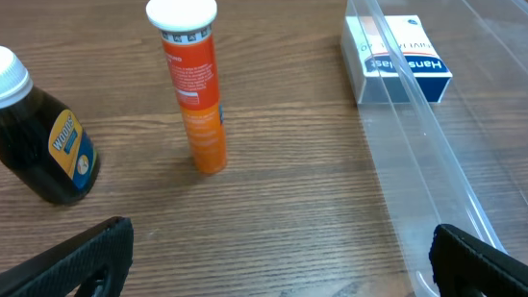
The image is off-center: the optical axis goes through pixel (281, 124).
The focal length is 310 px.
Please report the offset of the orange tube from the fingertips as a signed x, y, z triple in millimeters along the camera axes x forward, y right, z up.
(50, -43, 79)
